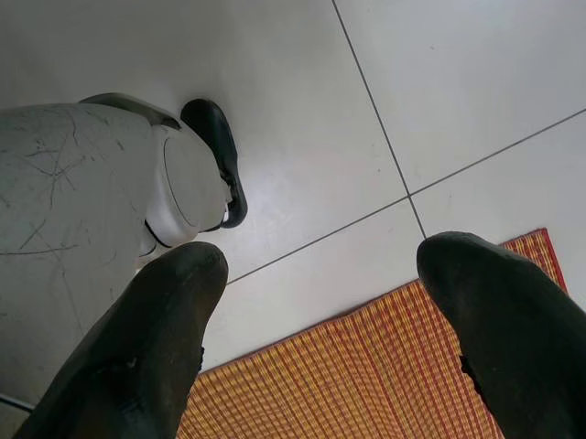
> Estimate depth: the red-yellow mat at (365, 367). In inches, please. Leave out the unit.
25.3
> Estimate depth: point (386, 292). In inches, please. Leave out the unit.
25.1
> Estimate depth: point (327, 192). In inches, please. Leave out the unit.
23.4
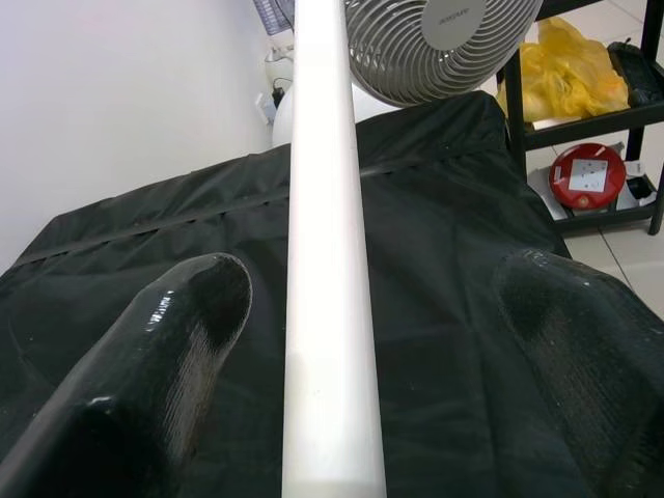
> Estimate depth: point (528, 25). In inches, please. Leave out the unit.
19.5
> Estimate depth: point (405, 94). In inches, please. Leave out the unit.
21.3
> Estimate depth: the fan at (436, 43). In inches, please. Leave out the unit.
18.3
